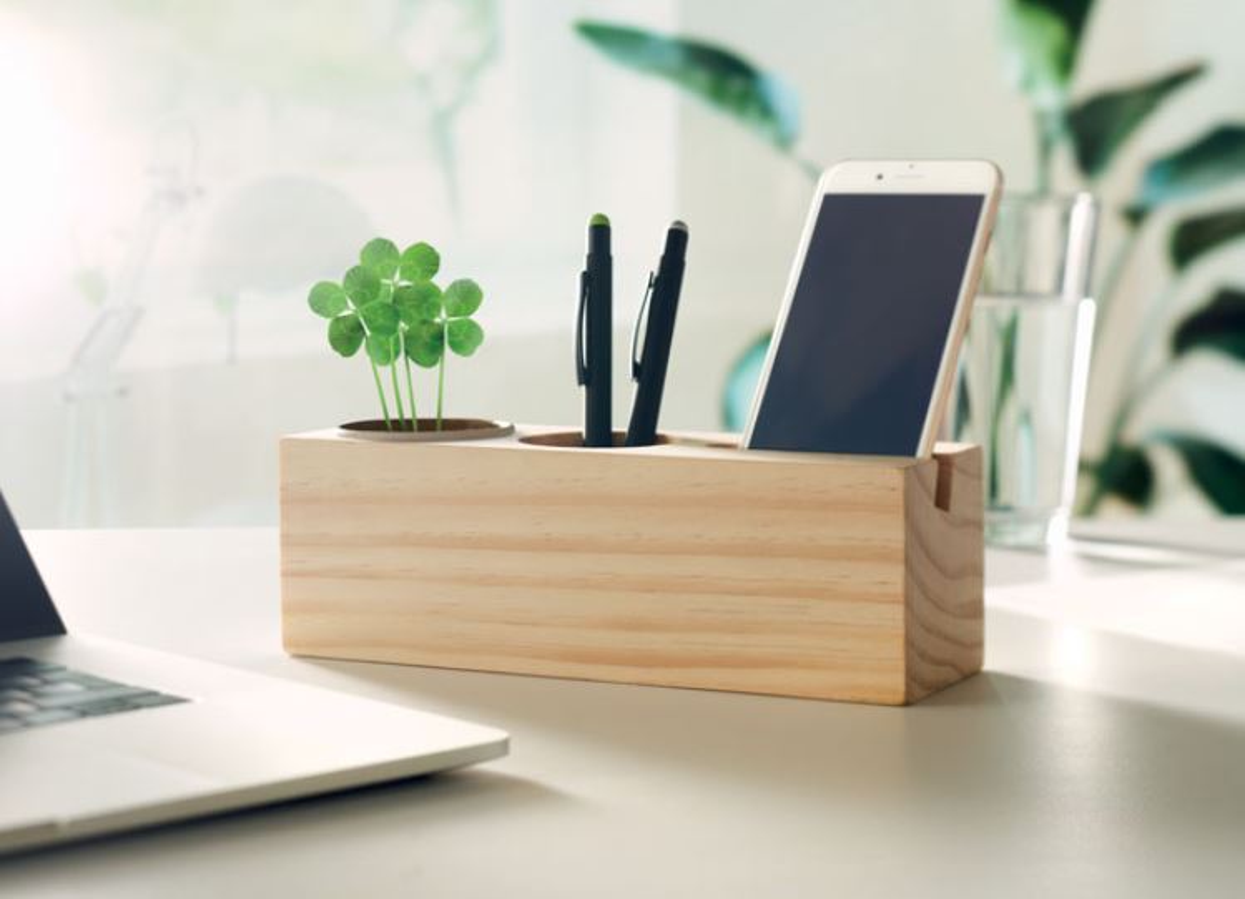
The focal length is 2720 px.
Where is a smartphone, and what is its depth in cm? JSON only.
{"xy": [876, 309], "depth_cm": 96.2}
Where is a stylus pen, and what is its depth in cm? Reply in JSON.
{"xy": [595, 334], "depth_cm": 99.7}
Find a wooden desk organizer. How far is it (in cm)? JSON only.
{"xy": [635, 562], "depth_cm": 95.4}
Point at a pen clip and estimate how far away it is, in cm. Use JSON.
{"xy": [580, 331], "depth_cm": 100.0}
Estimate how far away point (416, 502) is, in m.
0.992
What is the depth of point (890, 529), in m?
0.918
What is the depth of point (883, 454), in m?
0.940
